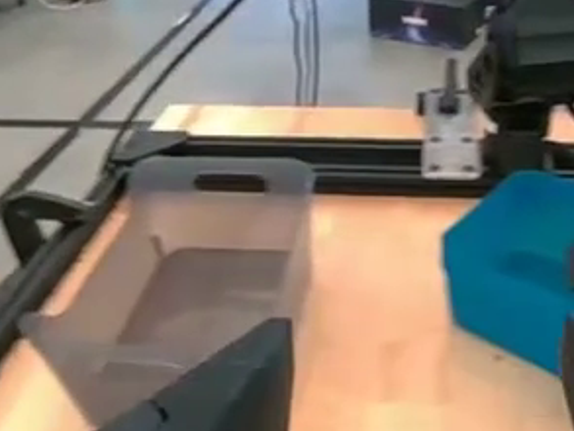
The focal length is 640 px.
In terms of distance from the camera, by what margin does the point at (87, 108) exceed the point at (114, 359) in cm? Number only.
256
What is the Euclidean distance between the point at (453, 28) and the point at (326, 306) in cm? Number only.
287
Distance of the point at (326, 306) from the lens in cm? Number only.
46
depth of the point at (453, 28)
(Unit: cm) Number only.
304
